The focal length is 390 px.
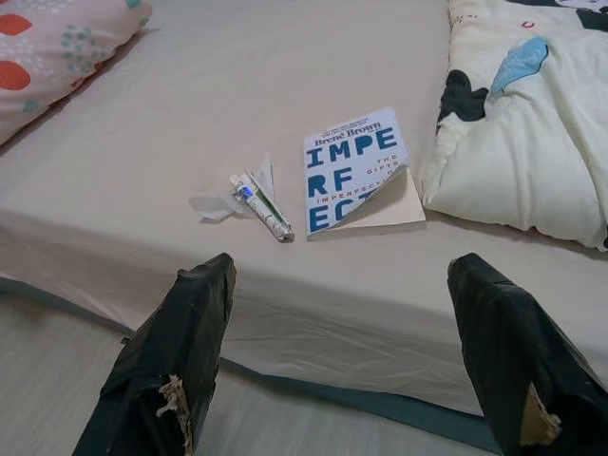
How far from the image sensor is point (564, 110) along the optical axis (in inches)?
15.49

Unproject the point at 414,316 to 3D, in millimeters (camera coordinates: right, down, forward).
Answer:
(118, 97, 410)

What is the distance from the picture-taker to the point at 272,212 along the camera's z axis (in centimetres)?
48.7

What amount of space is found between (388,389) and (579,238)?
0.280 metres

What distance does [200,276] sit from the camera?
0.285 feet

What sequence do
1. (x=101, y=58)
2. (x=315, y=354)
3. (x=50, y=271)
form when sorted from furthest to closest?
(x=101, y=58) > (x=50, y=271) > (x=315, y=354)

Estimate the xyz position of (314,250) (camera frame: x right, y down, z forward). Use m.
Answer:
(0.014, 0.030, 0.455)

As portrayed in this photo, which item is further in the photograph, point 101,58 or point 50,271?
point 101,58

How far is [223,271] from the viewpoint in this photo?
0.097 metres

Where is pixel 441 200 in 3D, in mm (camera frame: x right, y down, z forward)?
(154, -27, 432)

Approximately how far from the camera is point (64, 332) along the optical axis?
94.4 centimetres

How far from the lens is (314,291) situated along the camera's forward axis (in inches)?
17.17

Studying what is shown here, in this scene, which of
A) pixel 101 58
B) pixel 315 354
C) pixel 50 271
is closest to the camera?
pixel 315 354

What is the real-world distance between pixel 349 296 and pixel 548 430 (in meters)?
0.363

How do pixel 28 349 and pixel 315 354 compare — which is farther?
pixel 28 349

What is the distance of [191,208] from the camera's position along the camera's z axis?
1.737ft

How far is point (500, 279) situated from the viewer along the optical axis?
8.5cm

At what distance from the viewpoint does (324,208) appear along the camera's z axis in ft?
1.557

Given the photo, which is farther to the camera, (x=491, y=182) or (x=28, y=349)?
(x=28, y=349)

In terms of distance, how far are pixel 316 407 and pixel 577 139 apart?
2.099ft

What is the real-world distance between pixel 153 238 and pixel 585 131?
50.2 centimetres

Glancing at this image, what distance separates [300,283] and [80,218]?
1.109 ft

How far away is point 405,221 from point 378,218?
0.100ft
